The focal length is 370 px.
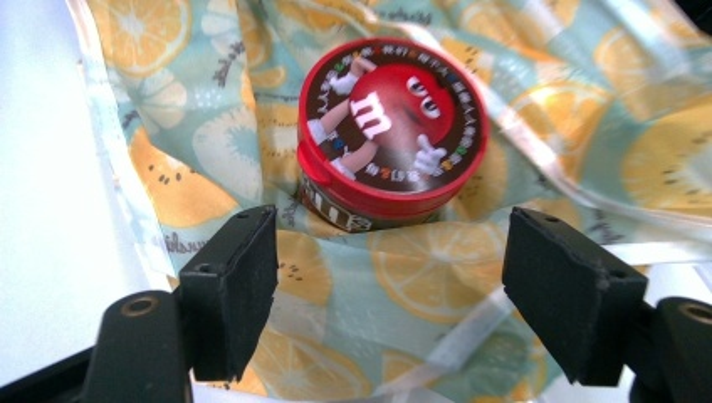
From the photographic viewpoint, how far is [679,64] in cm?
13.1

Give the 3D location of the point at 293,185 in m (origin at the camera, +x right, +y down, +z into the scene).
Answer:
(-0.028, -0.007, 0.162)

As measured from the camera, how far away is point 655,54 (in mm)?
139

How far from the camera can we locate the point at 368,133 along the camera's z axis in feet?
0.38

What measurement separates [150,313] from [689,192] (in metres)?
0.14

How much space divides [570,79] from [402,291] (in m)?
0.10

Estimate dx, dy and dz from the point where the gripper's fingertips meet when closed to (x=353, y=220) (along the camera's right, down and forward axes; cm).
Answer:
(-0.9, 0.0, 1.3)

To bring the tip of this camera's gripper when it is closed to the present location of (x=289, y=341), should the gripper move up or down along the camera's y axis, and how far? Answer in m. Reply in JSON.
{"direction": "down", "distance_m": 0.036}

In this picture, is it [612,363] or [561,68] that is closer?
[612,363]

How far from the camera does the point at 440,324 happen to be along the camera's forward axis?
0.10 meters

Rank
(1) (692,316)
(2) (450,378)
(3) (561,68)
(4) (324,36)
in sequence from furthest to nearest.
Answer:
(4) (324,36) → (3) (561,68) → (2) (450,378) → (1) (692,316)

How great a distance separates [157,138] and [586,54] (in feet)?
0.56

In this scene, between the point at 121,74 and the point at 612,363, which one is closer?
the point at 612,363

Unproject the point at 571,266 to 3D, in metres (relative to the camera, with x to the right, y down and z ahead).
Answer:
(0.043, 0.013, 0.072)

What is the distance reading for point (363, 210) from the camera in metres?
0.12

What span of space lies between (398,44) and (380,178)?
54 millimetres

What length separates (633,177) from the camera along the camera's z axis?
111 millimetres

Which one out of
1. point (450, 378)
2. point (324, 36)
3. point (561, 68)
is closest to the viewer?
point (450, 378)

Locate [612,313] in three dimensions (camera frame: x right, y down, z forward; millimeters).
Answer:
(46, 20, 65)

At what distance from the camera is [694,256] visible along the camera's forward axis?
0.11 m

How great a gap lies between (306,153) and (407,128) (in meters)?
0.03

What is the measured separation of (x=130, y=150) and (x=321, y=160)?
0.219 ft

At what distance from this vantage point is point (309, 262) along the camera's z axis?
0.320 ft

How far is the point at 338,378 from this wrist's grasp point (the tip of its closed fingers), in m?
0.05

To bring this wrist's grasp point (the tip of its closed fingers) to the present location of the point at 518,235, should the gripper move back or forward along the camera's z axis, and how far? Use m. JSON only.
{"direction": "back", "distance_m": 0.023}

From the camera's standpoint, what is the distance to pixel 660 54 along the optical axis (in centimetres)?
13.8

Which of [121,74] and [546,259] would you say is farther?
[121,74]
